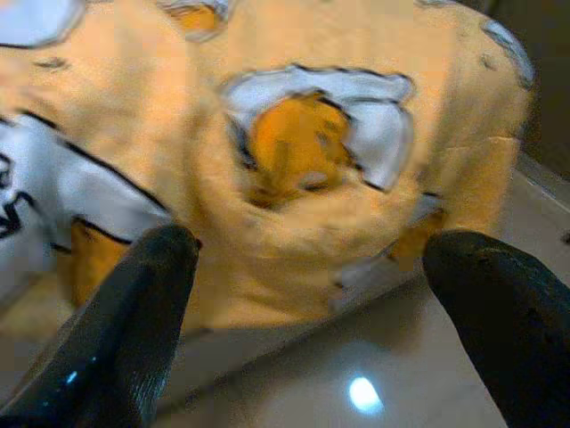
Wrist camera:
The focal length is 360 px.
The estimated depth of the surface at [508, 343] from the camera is 7.2 centimetres.
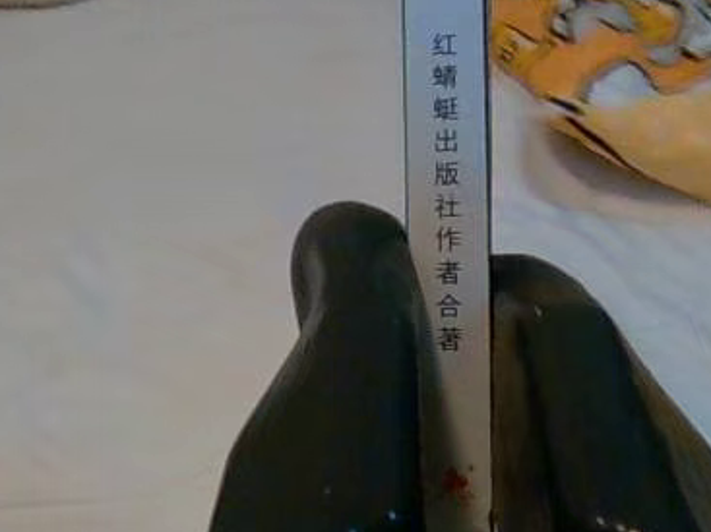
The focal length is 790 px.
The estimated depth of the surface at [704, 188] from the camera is 44.2 centimetres.
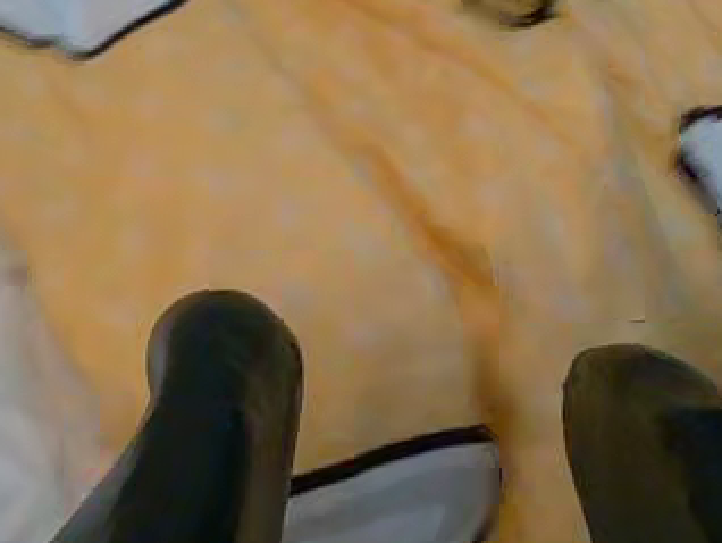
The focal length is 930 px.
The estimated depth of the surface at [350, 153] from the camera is 32.3 centimetres.
